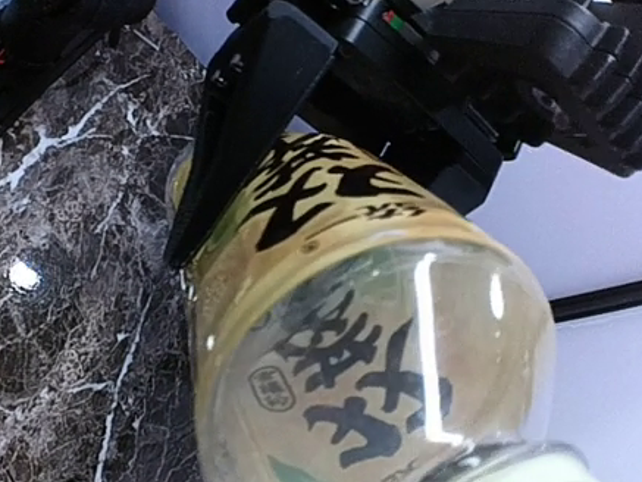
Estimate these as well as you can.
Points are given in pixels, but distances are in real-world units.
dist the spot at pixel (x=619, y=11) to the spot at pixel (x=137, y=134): 0.430 m
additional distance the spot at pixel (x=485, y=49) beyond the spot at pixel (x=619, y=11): 0.020 m
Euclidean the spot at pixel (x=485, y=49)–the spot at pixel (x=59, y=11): 0.298 m
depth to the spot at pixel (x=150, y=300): 0.405 m
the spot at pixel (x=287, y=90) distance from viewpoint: 0.124 m
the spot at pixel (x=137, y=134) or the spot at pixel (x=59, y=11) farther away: The spot at pixel (x=137, y=134)
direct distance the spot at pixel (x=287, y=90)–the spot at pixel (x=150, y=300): 0.324 m
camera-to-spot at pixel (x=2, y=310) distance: 0.297 m
